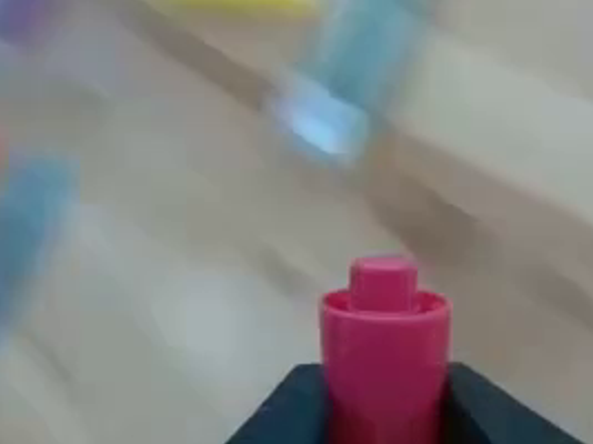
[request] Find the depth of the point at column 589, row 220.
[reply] Around 19.0cm.
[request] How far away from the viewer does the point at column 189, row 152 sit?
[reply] Around 27.0cm.
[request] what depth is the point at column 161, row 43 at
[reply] Around 30.2cm.
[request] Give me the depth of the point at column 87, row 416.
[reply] Around 24.6cm.
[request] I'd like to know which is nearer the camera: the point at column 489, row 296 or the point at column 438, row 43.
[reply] The point at column 489, row 296.
